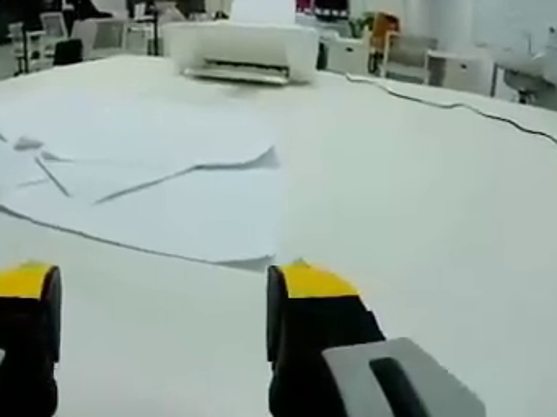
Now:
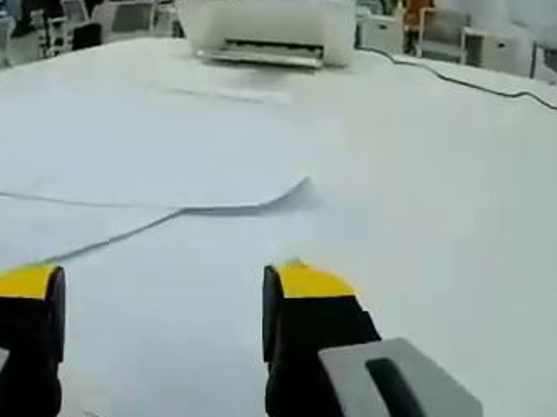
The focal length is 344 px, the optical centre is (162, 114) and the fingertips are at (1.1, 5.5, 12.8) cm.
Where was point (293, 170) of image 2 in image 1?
[270, 170]
